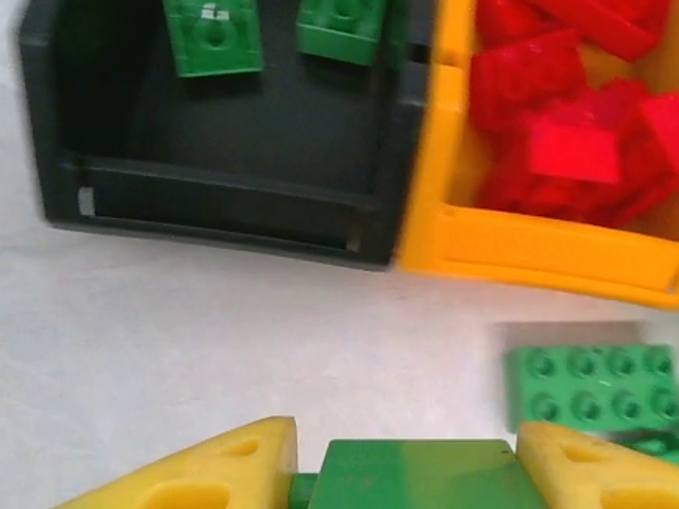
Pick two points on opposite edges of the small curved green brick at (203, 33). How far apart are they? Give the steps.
True size ≈ 3.4 cm
Edges: (171, 36), (259, 29)
Size in the image = sqrt((259 - 171)^2 + (36 - 29)^2) = 88 px
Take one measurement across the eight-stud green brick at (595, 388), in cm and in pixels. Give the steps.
True size ≈ 6.6 cm
Edges: (508, 388), (678, 388)
Size in the image = 678 - 508 = 170 px
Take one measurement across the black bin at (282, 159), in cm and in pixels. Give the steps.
True size ≈ 11.8 cm
Edges: (23, 17), (427, 61)
Size in the image = sqrt((427 - 23)^2 + (61 - 17)^2) = 406 px
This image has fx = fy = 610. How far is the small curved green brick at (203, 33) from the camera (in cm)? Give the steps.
Depth = focal length * true size / size in the image = 610 * 3.4 / 88 = 23.6 cm
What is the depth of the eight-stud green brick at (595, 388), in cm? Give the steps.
Depth = focal length * true size / size in the image = 610 * 6.6 / 170 = 23.7 cm
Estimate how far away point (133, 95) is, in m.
0.24
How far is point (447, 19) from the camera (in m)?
0.20
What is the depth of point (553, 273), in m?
0.22
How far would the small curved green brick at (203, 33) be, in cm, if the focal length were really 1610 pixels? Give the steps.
Depth = focal length * true size / size in the image = 1610 * 3.4 / 88 = 62.2 cm
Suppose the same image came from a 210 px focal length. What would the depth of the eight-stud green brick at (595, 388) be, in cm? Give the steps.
Depth = focal length * true size / size in the image = 210 * 6.6 / 170 = 8.2 cm
